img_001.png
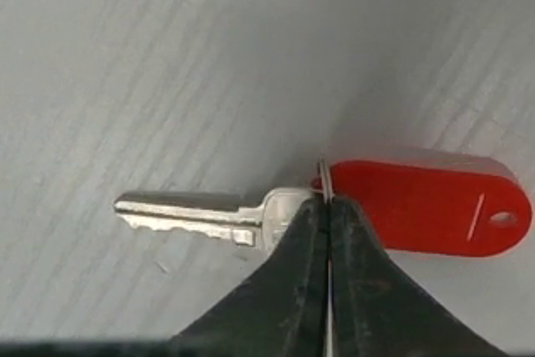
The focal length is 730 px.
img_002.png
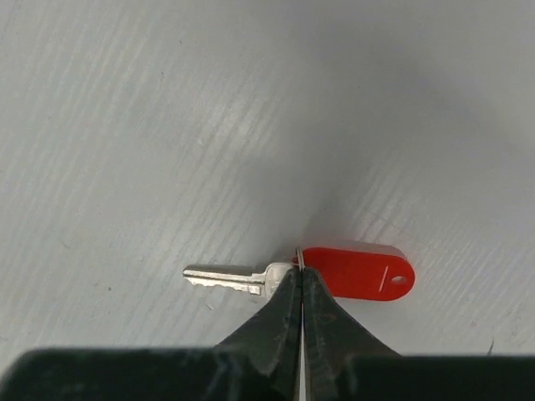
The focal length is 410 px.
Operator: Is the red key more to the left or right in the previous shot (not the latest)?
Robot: right
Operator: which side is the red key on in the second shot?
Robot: right
